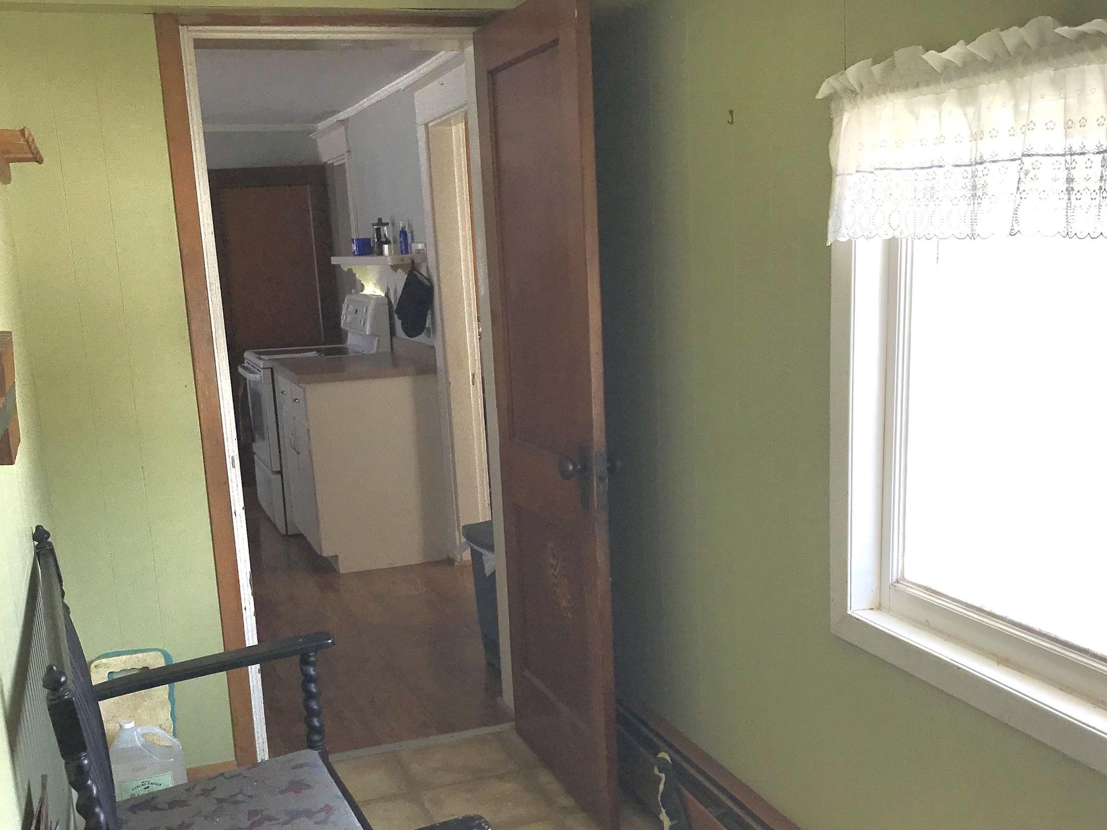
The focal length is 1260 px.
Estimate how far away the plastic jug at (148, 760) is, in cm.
324.4
